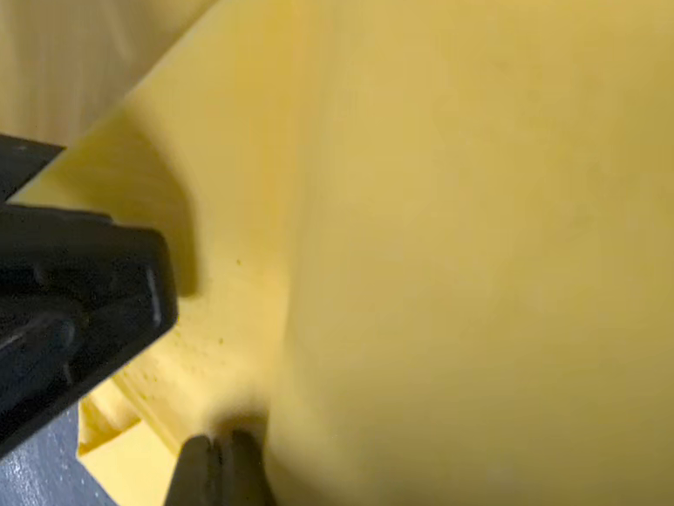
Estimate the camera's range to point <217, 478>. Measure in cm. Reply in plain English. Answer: Roughly 8.7 cm.
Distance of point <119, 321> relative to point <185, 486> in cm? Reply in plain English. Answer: Estimated: 2.3 cm.
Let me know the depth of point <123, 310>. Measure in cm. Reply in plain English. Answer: Looks like 7.9 cm.
